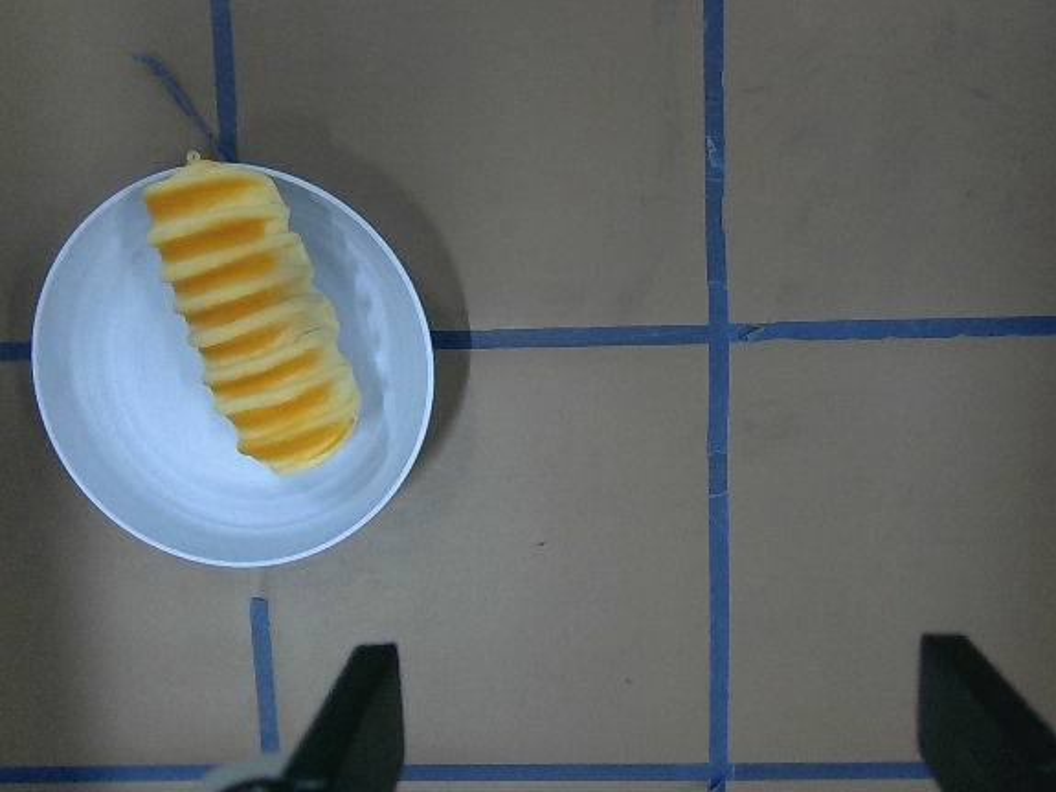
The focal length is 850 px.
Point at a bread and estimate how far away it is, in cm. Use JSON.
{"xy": [247, 318], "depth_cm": 38.7}
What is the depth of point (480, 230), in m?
0.430
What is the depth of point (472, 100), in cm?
42.2
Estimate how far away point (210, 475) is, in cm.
44.8
